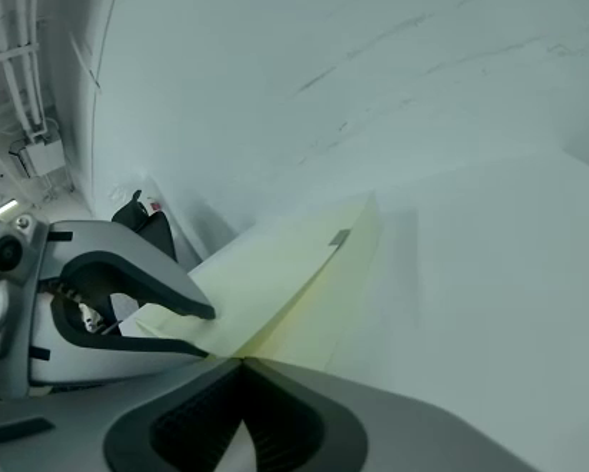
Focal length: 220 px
Along the camera's viewing axis, the spot at (145, 99) is 84.2 centimetres out.
Measured point to point, the spot at (145, 99) and the spot at (60, 316) are 123.5 centimetres apart.
The spot at (92, 139) lies at roughly 153.4 centimetres from the camera.
From the lens, the spot at (192, 60) is about 61.2 centimetres away.
